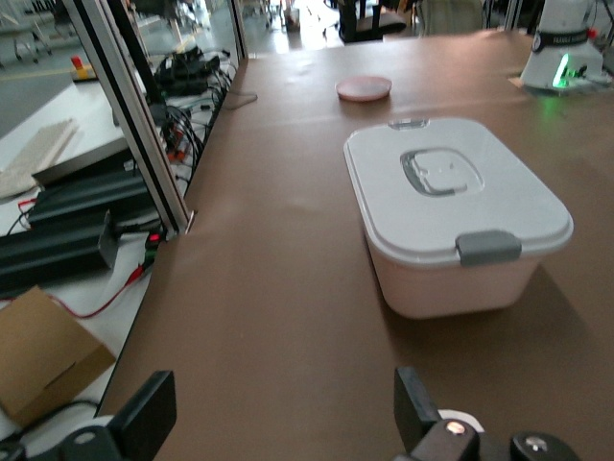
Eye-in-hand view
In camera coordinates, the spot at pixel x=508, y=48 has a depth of 140.2 centimeters.
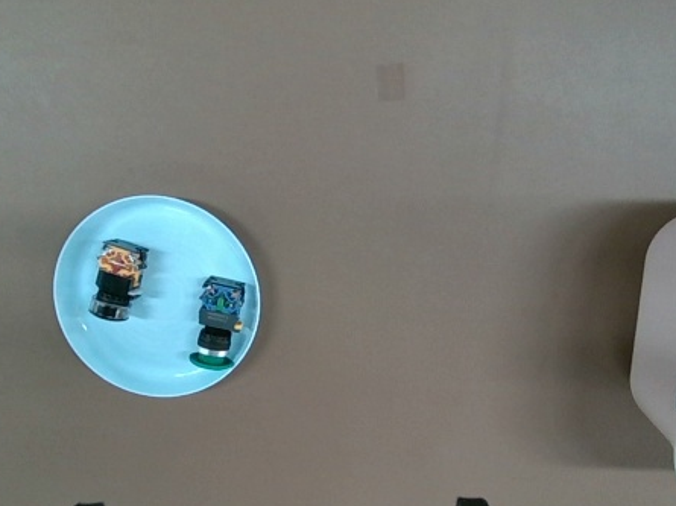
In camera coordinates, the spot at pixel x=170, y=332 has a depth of 53.7 centimeters.
